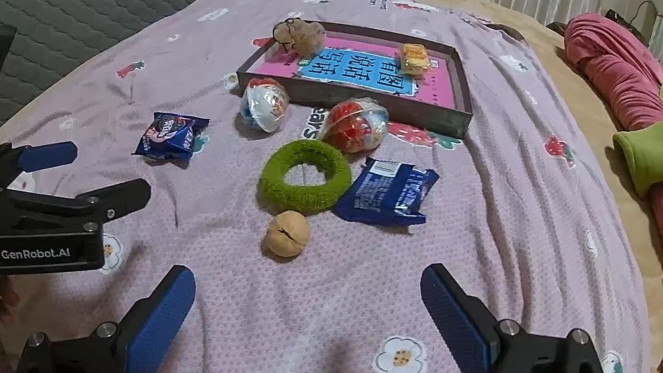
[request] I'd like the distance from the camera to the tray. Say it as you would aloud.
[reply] Three hundred five millimetres.
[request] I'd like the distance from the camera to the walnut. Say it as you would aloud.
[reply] One hundred ninety millimetres.
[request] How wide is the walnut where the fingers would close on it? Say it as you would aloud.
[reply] Twenty-nine millimetres.
